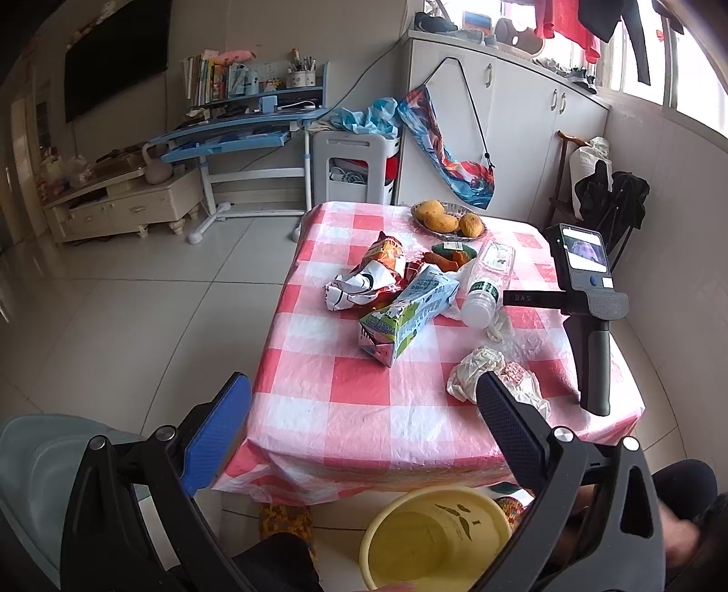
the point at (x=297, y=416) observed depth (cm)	23.0
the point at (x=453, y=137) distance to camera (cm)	110.4
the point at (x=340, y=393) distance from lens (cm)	25.3
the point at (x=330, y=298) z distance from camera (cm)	30.5
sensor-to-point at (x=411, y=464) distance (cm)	20.7
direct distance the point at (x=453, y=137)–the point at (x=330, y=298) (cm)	118.2
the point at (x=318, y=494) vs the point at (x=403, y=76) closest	point at (x=318, y=494)
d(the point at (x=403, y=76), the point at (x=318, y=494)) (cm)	155.8
